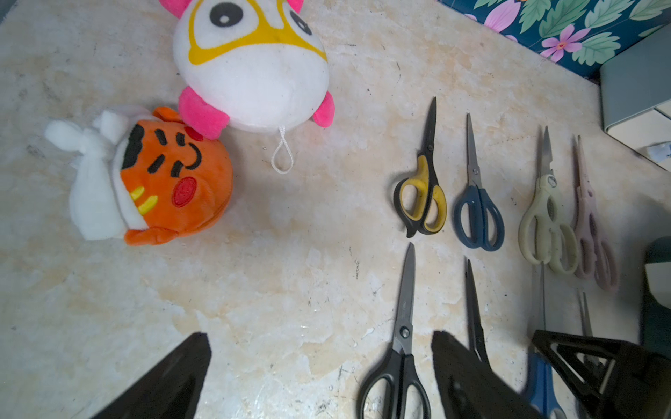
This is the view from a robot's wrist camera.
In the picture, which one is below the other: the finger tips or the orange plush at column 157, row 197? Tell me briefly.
The finger tips appear below the orange plush at column 157, row 197 in the picture.
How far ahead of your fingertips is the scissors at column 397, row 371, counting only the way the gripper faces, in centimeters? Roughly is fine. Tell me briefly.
The scissors at column 397, row 371: 6 centimetres.
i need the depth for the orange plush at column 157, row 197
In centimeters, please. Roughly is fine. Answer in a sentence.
It's about 15 centimetres away.
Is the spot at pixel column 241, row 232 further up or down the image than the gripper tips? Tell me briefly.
In the image, the spot at pixel column 241, row 232 appears further up.
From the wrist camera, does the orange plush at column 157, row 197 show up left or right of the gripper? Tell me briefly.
The orange plush at column 157, row 197? left.
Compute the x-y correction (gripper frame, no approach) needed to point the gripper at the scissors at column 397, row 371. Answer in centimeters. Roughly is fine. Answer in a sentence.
Move 7 centimetres to the right and 13 centimetres down.
